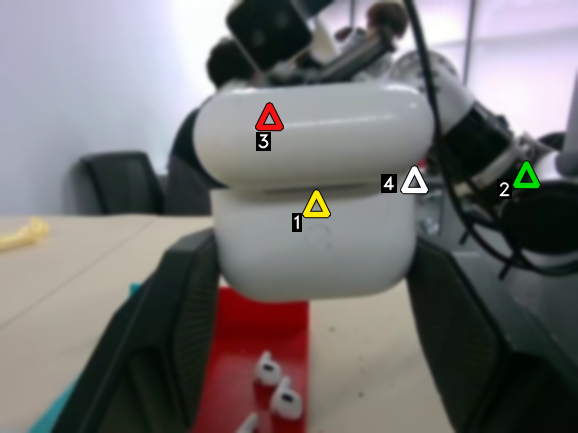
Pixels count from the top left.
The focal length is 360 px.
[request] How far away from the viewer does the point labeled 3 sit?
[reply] About 7.5 centimeters from the camera.
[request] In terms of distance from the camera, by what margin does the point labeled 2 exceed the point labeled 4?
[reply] 18.7 centimeters farther.
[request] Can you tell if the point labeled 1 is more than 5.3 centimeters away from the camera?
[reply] Yes.
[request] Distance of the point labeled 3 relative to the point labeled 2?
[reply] Around 27.6 centimeters.
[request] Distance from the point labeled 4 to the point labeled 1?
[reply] It's about 2.5 centimeters.
